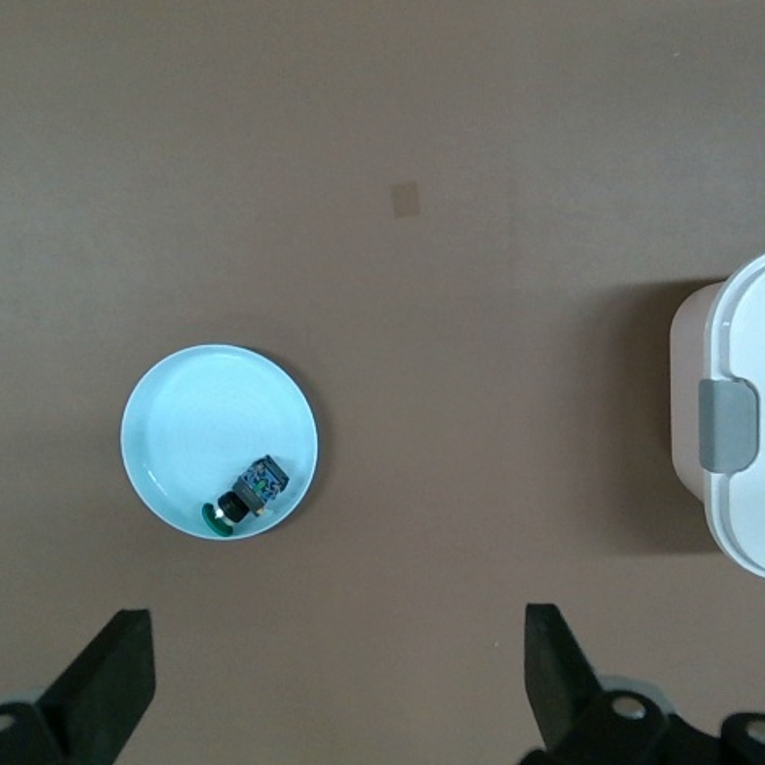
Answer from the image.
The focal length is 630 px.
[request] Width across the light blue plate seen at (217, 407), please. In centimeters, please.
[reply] 18.5 centimeters
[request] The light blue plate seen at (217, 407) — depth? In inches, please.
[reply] 23.5 inches.
